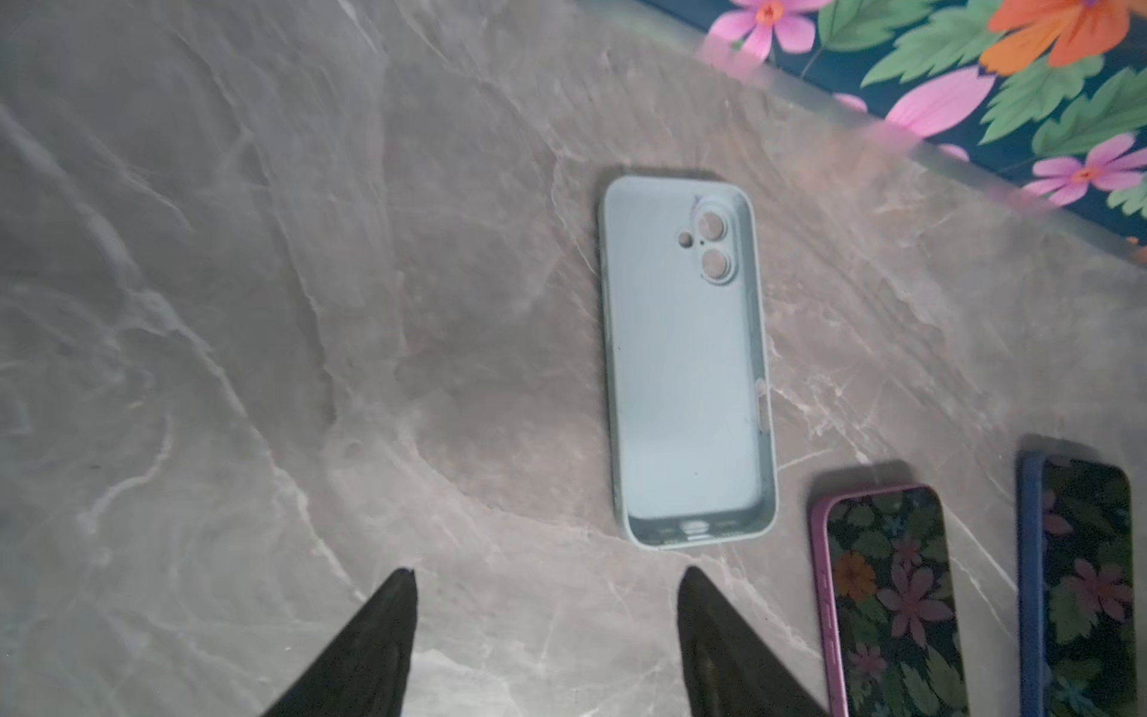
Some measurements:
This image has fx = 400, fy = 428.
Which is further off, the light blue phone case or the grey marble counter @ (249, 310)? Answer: the light blue phone case
